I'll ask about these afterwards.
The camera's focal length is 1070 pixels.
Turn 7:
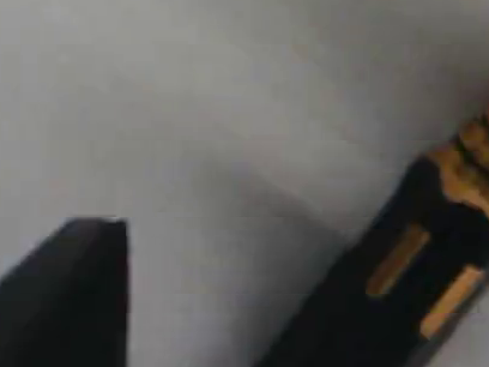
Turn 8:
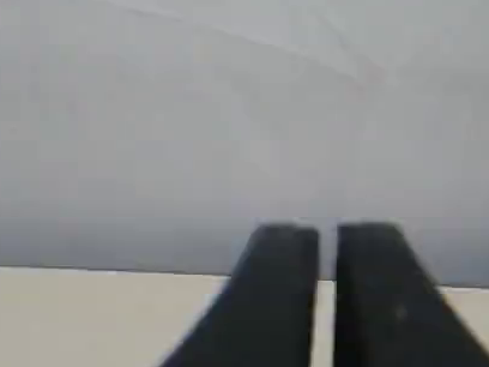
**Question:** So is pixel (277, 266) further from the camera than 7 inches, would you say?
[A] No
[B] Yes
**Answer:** A

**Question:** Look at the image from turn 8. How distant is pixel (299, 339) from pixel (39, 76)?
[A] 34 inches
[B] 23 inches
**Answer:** B

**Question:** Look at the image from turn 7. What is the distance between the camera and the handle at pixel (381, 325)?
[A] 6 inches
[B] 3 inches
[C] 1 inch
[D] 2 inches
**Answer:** A

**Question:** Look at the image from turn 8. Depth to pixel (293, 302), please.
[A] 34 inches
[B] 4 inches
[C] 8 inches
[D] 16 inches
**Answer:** B

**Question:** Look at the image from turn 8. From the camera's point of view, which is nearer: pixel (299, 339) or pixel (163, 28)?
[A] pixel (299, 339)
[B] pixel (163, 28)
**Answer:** A

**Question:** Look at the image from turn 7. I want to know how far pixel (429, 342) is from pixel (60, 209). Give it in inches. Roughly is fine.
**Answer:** 2 inches

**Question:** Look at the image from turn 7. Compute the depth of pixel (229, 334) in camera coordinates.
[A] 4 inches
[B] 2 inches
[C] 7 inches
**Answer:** C

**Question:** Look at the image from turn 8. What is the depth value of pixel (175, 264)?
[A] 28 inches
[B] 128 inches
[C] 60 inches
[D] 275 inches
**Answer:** A

